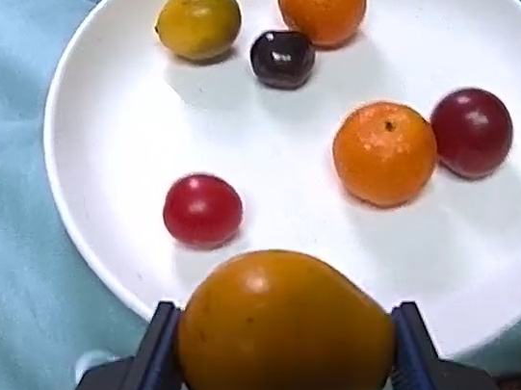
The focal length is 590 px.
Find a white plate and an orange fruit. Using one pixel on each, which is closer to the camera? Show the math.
White plate: at (131, 120), depth ≈ 27.7 cm
Orange fruit: at (382, 146), depth ≈ 23.9 cm
Depths: 23.9 < 27.7
Answer: orange fruit
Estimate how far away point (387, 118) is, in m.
0.243
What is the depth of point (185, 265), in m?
0.240
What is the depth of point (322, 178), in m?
0.268
